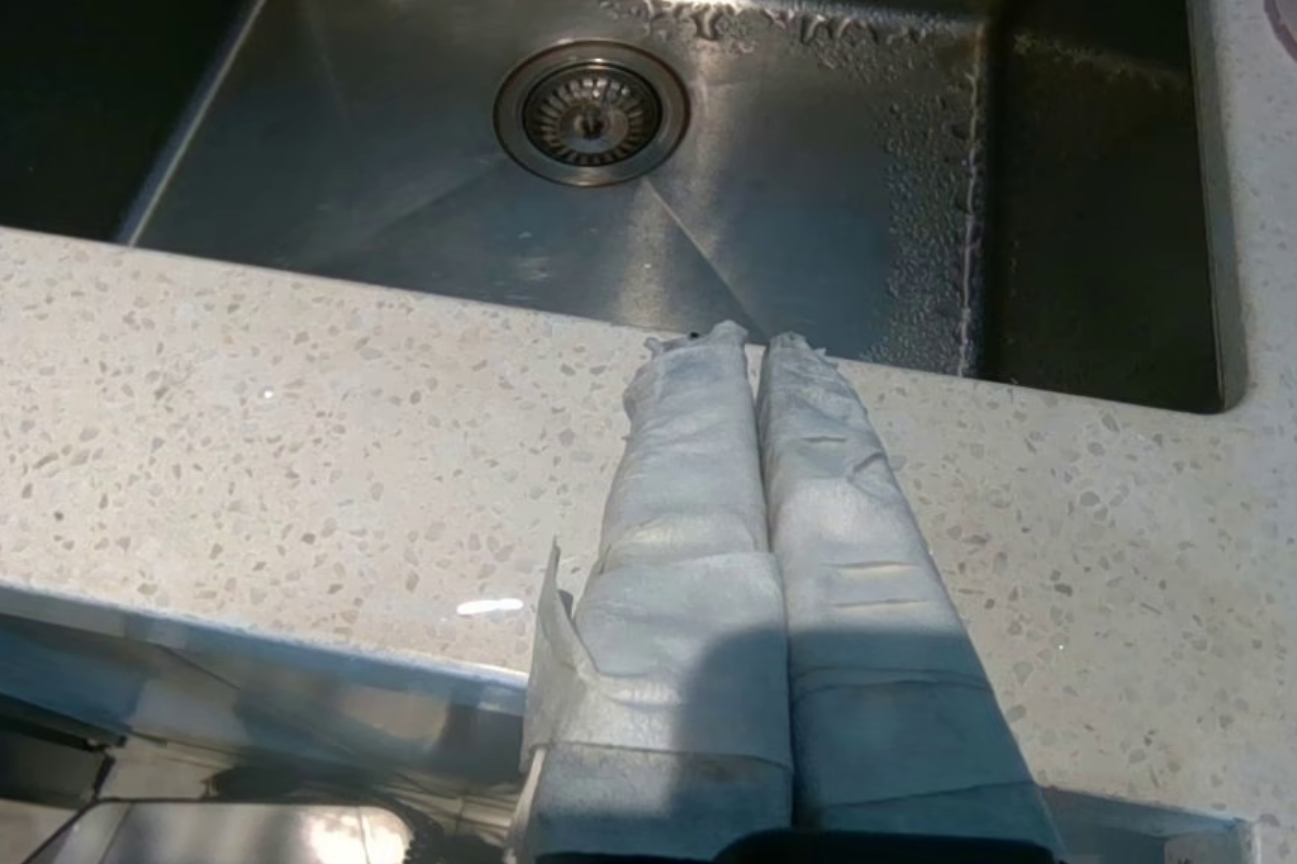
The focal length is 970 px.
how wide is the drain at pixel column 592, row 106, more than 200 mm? No
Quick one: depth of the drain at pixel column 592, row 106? Somewhere near 21.9 in.
